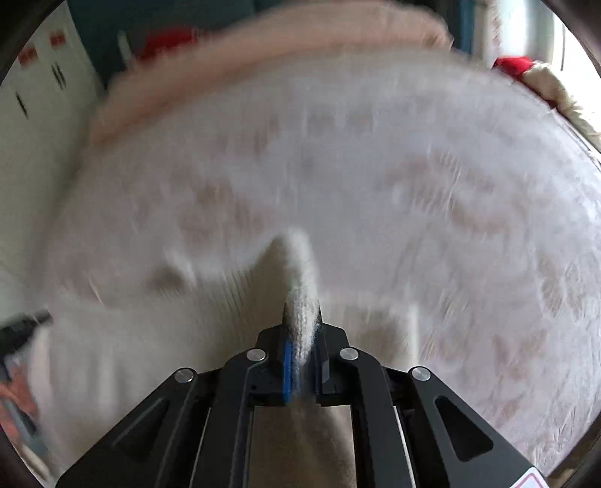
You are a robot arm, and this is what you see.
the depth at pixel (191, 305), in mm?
Approximately 189 mm
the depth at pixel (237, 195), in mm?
Approximately 275 mm
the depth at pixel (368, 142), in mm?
Approximately 288 mm
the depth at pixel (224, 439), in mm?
Approximately 42 mm
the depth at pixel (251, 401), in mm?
Approximately 64 mm
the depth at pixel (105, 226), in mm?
Approximately 320 mm
